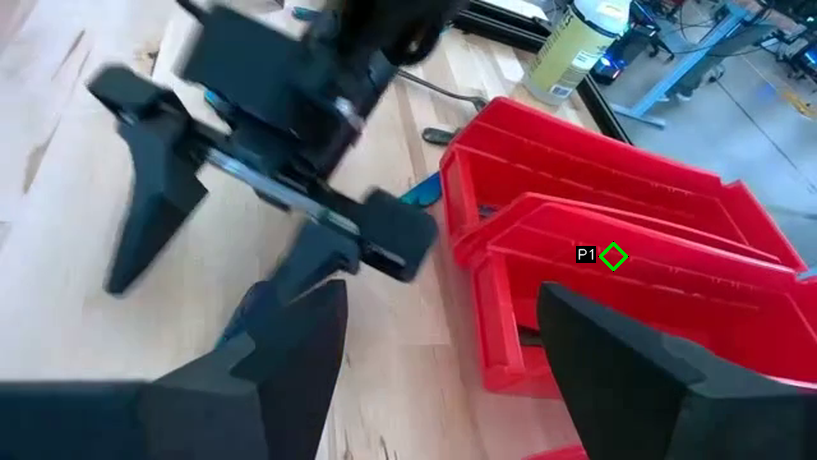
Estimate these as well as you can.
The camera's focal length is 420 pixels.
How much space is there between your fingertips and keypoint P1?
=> Roughly 9.2 inches.
